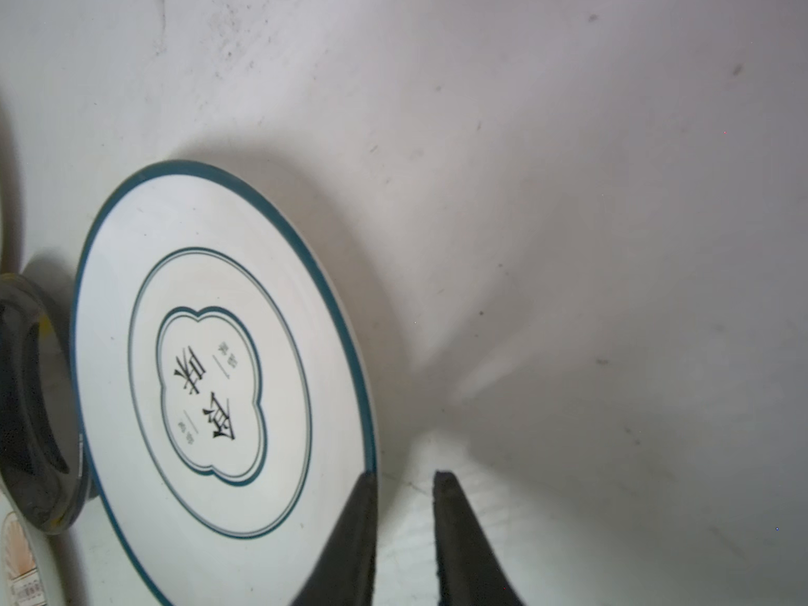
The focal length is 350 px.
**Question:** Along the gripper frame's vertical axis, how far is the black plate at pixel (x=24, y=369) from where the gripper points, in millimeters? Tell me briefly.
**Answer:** Move 68 millimeters down.

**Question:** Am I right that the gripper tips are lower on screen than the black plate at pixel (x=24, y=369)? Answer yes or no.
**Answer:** Yes.

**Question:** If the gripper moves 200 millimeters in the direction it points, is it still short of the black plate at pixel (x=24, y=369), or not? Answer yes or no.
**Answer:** no

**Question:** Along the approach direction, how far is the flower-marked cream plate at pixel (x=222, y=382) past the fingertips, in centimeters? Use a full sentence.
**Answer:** The axial distance from the jaws to the flower-marked cream plate at pixel (x=222, y=382) is 4.9 centimeters.

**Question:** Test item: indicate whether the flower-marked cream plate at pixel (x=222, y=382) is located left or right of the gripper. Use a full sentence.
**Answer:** To reach the flower-marked cream plate at pixel (x=222, y=382), the hand has to go left.

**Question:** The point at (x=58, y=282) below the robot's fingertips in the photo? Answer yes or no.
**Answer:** No.

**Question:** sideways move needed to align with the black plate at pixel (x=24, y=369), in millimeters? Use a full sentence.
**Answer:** I need to move sideways to line up with the black plate at pixel (x=24, y=369), and the move is 259 millimeters left.

